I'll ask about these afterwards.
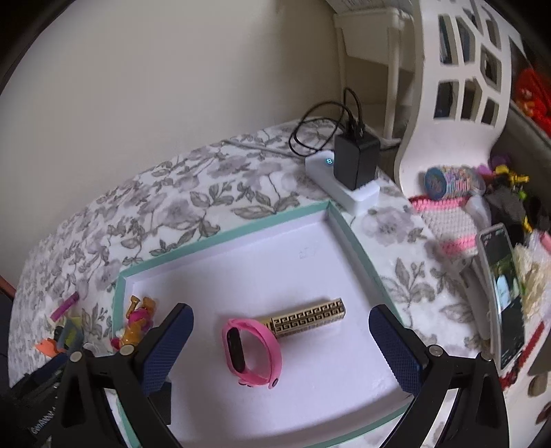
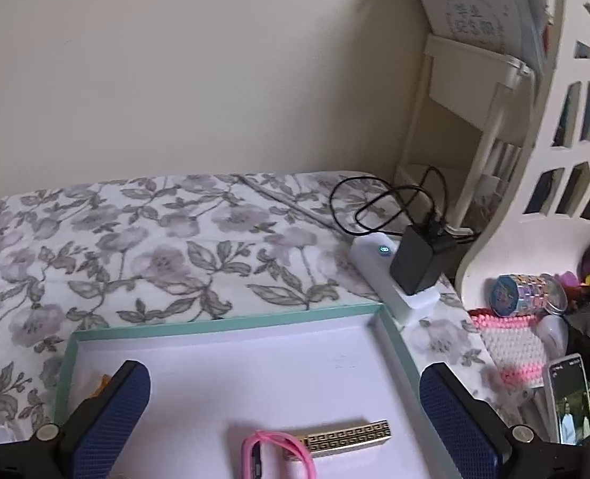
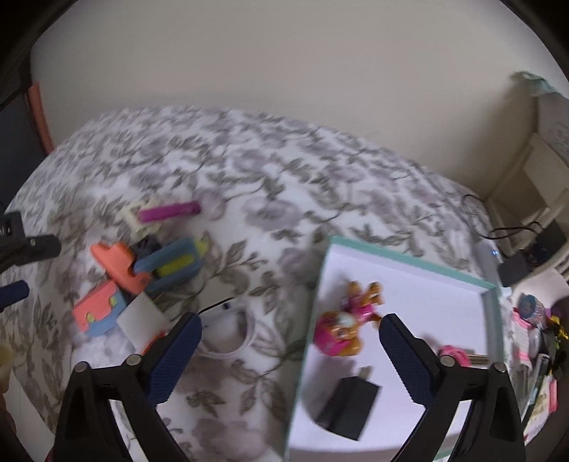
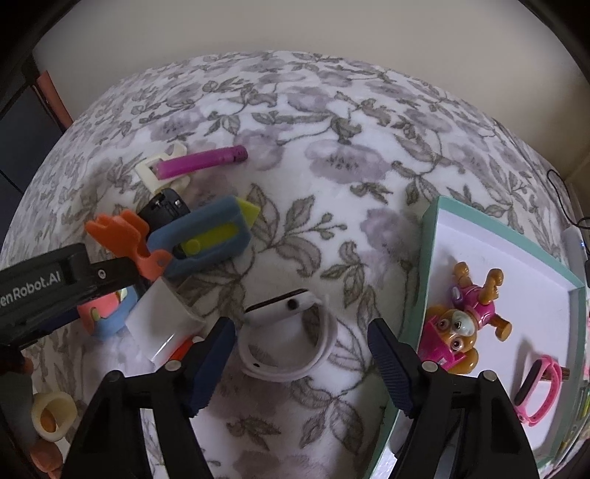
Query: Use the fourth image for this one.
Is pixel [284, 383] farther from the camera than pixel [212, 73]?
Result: No
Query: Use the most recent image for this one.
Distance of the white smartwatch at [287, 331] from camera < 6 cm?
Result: No
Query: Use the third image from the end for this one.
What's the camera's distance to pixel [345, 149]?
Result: The camera is 58.7 cm from pixel [345, 149].
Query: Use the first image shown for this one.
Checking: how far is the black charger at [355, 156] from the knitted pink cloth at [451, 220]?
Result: About 20.2 cm.
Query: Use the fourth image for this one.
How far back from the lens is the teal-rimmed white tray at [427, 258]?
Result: 12.8 cm or so.
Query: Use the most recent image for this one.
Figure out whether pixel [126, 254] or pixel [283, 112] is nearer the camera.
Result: Pixel [126, 254] is closest.
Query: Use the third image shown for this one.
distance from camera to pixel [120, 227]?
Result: Looks like 22.8 cm.
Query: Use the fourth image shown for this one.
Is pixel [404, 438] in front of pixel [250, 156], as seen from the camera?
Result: Yes
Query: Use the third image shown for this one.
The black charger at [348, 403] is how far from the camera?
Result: About 12.9 cm from the camera.
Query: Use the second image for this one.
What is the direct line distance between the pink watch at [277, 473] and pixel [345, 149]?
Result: roughly 53.0 cm
